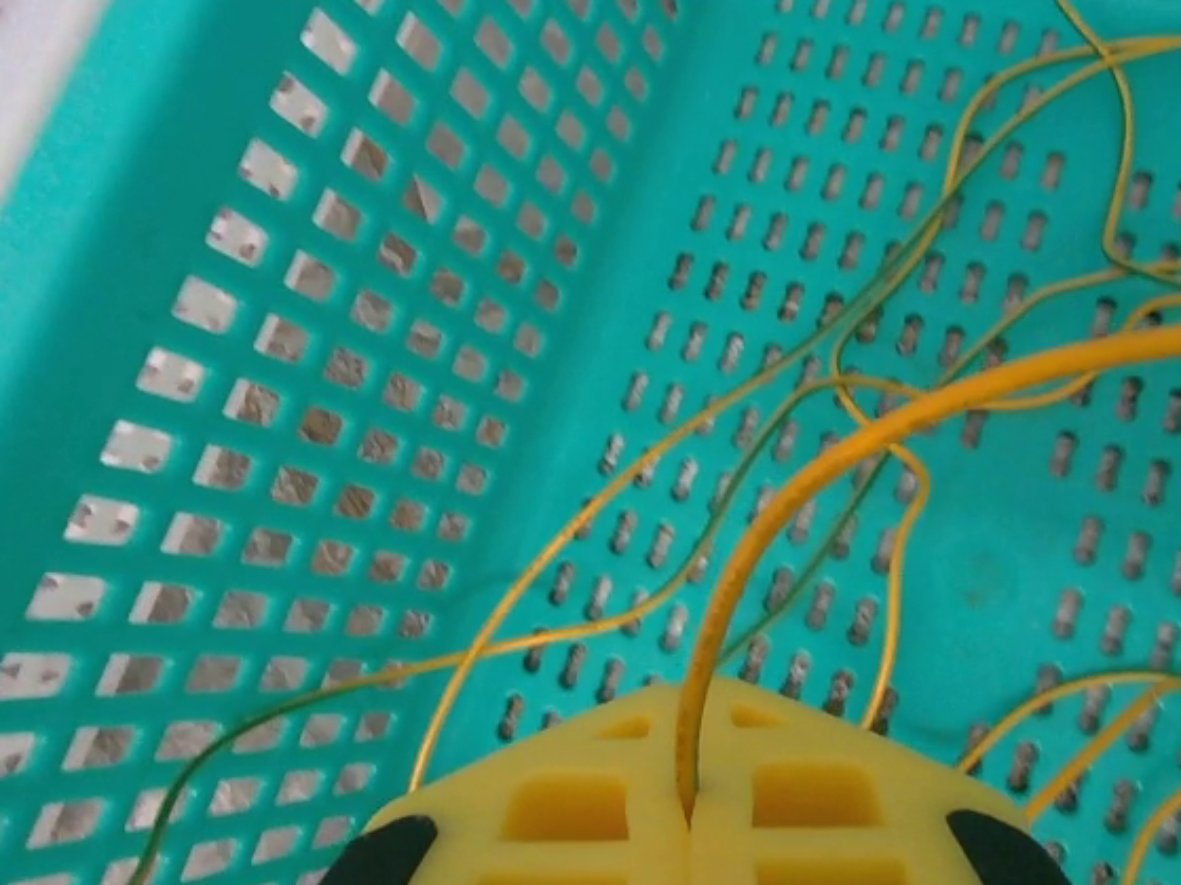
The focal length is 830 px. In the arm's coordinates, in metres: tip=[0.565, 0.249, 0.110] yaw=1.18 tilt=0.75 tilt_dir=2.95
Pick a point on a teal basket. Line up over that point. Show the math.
Teal basket: at (254, 326)
Going straight down, the gripper lands at: (757, 691)
Offset right in the image: about -0.065 m
Offset up in the image: about 0.054 m
Image right, in the arm's axes = (cos(yaw), sin(yaw)) = (cos(1.18), sin(1.18)) = (0.381, 0.925)
Image up, in the arm's axes = (-sin(yaw), cos(yaw)) = (-0.925, 0.381)
Move = offset right * image right + offset up * image up = -0.065 * (0.381, 0.925) + 0.054 * (-0.925, 0.381) = (-0.075, -0.040) m
Target = tip + move = (0.565, 0.249) + (-0.075, -0.040) = (0.490, 0.209) m
Distance to move = sqrt((-0.075)^2 + (-0.040)^2) = 0.085 m
Lined up already (within 0.02 m)? 0.085 >= 0.02, so no
